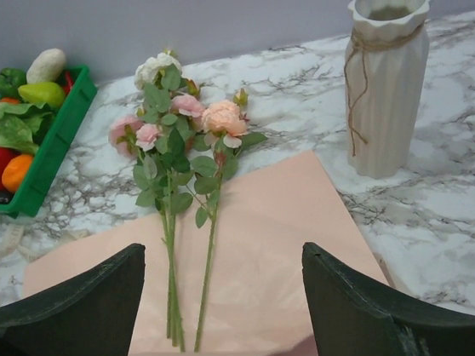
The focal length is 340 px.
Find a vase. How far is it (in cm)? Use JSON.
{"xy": [389, 44], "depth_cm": 30.0}
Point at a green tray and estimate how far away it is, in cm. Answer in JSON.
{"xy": [30, 196], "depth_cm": 63.0}
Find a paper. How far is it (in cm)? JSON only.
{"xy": [283, 206], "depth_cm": 50.1}
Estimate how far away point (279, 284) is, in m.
0.447
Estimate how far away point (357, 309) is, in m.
0.081
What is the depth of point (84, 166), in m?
0.678
